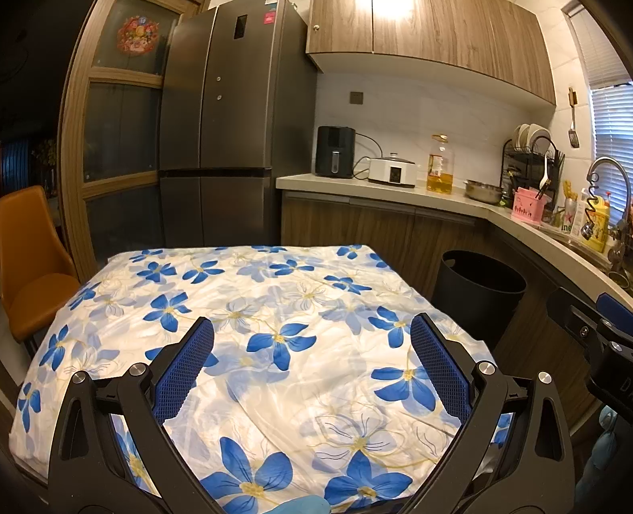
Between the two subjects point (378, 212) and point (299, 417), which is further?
point (378, 212)

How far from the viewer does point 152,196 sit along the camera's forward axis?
46.06 inches

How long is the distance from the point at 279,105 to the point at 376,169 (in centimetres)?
59.2

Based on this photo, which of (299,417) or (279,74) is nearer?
(299,417)

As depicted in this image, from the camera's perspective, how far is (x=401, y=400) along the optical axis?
256mm

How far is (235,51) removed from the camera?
29.90 inches

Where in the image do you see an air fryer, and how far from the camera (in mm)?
(335, 151), 1230 mm

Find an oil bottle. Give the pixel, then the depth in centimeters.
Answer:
[439, 165], 114.5 centimeters

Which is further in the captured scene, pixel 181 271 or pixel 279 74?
pixel 279 74

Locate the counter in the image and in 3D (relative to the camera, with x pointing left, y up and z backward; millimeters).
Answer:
(395, 191), at (-334, 274, -960)

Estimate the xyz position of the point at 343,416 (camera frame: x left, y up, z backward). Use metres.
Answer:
(-0.032, -0.184, -0.236)

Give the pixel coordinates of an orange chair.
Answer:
[29,261]

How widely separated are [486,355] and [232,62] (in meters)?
1.318

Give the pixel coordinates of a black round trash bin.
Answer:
(477, 291)

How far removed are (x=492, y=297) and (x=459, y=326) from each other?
0.084 metres

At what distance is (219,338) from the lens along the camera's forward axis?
315 mm

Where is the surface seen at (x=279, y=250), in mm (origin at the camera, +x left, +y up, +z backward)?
(102, 19, -670)

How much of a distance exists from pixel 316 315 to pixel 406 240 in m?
0.774

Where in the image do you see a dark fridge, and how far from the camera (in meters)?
[223, 125], 0.912 meters

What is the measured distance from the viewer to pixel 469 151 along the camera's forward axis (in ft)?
4.070

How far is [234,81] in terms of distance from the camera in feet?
2.695

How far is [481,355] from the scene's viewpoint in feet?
1.026

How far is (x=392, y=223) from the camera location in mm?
1023
